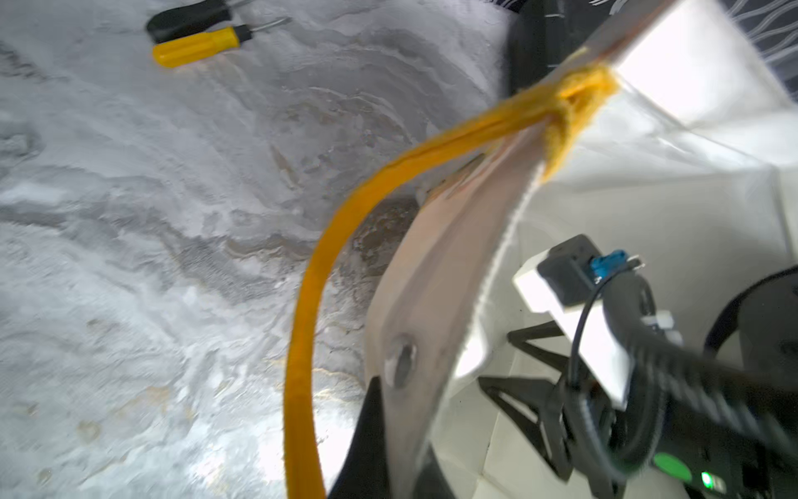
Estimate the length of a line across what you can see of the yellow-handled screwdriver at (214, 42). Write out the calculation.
Real size ≈ 13.7 cm
Edge pixels: (154, 59), (290, 21)
Size in pixels = √((290 - 154)² + (59 - 21)²) = 141 px
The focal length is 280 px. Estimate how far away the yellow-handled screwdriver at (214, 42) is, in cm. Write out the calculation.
Distance from the camera = focal length · real size / size in pixels = 280 · 13.7 / 141 = 27.2 cm
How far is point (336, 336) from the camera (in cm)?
28.3
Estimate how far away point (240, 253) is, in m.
0.264
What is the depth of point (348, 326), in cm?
28.8
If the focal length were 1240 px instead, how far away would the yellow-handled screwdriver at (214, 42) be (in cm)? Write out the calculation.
Distance from the camera = focal length · real size / size in pixels = 1240 · 13.7 / 141 = 120.5 cm
